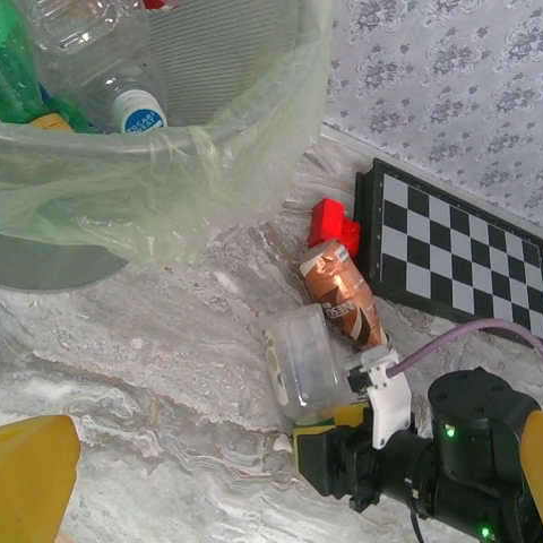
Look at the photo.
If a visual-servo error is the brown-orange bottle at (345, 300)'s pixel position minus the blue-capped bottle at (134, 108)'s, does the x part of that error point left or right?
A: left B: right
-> B
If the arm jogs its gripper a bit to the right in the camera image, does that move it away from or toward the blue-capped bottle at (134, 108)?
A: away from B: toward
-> A
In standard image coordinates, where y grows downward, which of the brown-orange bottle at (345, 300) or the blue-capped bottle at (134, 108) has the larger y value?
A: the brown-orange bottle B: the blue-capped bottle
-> A
